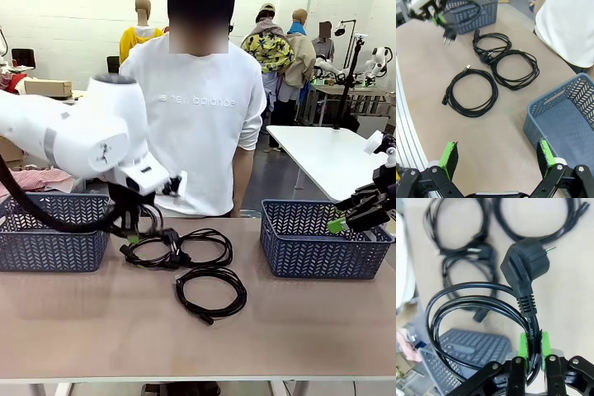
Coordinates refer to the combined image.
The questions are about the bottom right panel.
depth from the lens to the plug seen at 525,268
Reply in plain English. Around 11.2 centimetres.
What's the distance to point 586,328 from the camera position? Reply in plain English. It's about 28.2 centimetres away.
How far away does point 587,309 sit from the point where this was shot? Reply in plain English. 26.8 centimetres from the camera.
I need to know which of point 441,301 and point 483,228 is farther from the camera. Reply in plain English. Point 441,301 is the more distant one.
